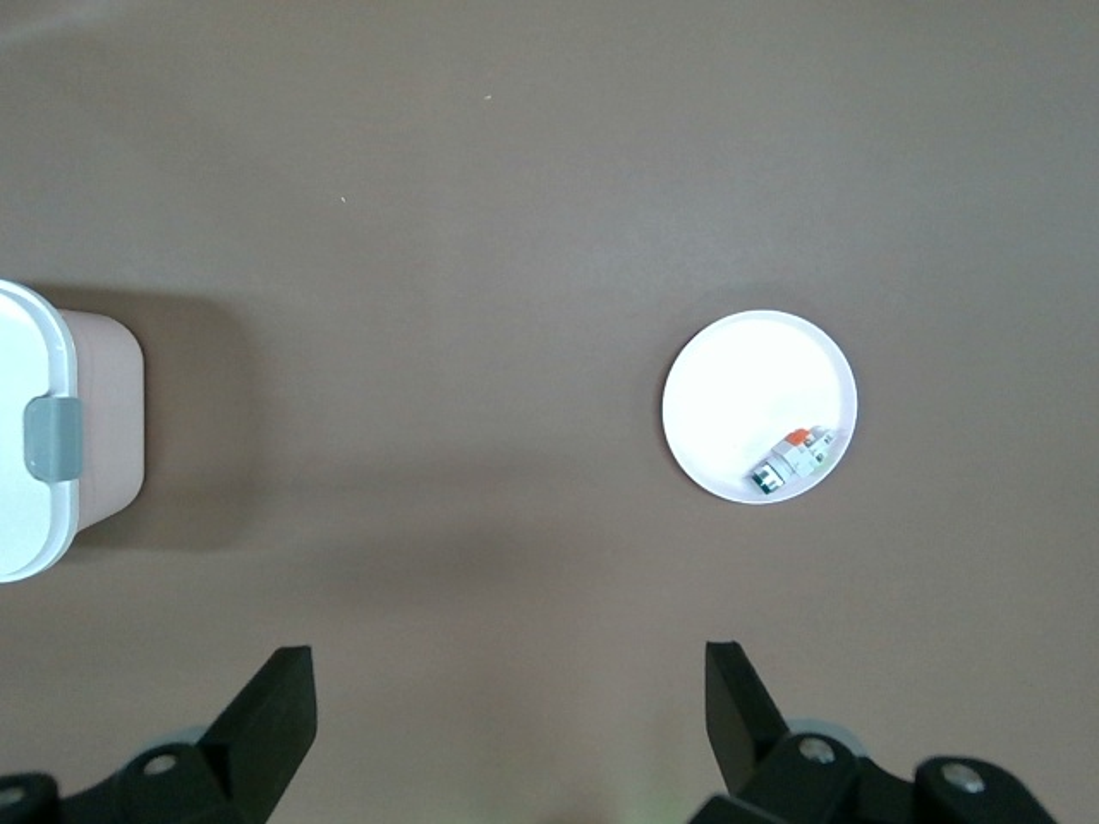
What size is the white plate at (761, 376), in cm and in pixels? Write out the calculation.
Actual span: about 18.5 cm
Opposite edges: (663, 407), (856, 407)
Span in the image = 856 - 663 = 193 px
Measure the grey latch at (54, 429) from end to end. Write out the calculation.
Actual span: about 6.3 cm
Opposite edges: (54, 399), (54, 481)
Span in the image = 481 - 399 = 82 px
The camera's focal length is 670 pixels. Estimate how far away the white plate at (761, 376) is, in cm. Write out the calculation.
Distance = focal length * actual span / span in the image = 670 * 18.5 / 193 = 64.2 cm
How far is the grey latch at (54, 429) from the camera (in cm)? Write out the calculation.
Distance = focal length * actual span / span in the image = 670 * 6.3 / 82 = 51.5 cm
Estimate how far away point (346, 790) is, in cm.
69.9
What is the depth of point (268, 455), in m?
0.661
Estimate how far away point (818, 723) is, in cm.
68.2
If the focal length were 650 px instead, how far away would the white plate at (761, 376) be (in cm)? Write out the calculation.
Distance = focal length * actual span / span in the image = 650 * 18.5 / 193 = 62.3 cm
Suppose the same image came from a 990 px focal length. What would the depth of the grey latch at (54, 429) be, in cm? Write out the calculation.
Distance = focal length * actual span / span in the image = 990 * 6.3 / 82 = 76.1 cm
